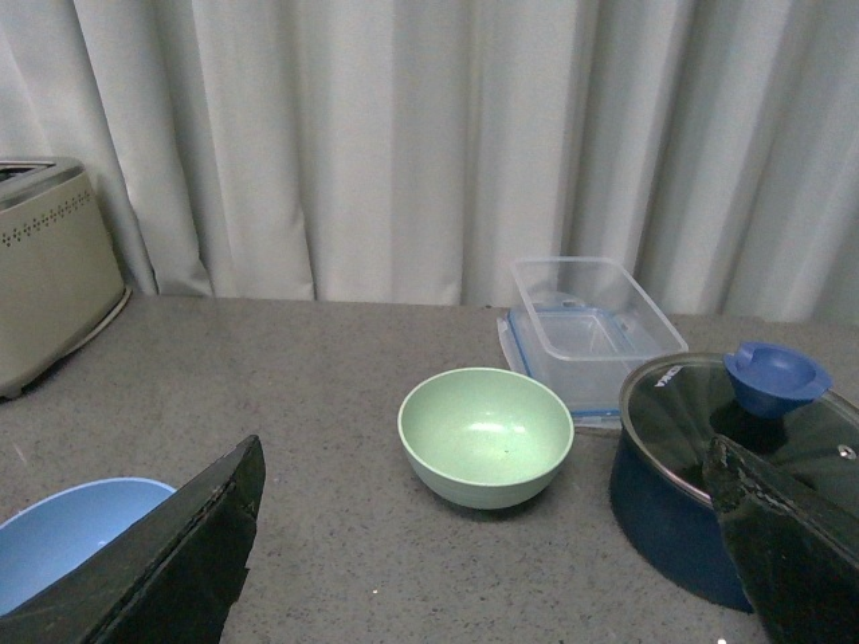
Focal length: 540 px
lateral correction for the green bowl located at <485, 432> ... right
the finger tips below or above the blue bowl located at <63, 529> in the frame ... above
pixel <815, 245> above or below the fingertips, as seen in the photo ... above
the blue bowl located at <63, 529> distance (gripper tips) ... 38.5cm
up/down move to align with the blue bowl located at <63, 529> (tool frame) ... 23.1cm down
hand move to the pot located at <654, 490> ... 13.5cm to the right; 19.1cm down; 16.8cm forward
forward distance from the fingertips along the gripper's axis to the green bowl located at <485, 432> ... 28.9cm
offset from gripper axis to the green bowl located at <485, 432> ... 4.0cm to the right; 24.8cm down
